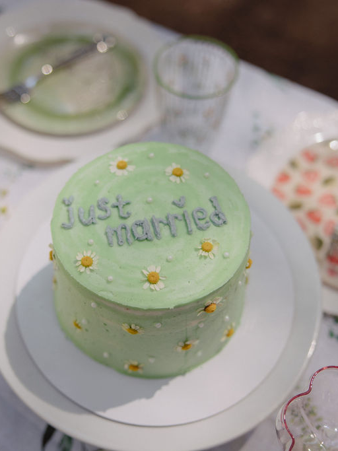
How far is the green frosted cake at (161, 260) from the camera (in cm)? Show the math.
Edges: (150, 142), (150, 378)
Physical size ≈ 18.1 cm
Size in pixels = 378 − 142 = 236 px
Focal length ≈ 660 px
Distance from the camera = focal length × physical size ÷ size in pixels = 660 × 18.1 ÷ 236 = 50.6 cm
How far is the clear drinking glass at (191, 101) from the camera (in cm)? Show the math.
Edges: (197, 36), (198, 149)
Physical size ≈ 12.2 cm
Size in pixels = √((198 − 197)² + (149 − 36)²) = 113 px
Distance from the camera = focal length × physical size ÷ size in pixels = 660 × 12.2 ÷ 113 = 71.3 cm
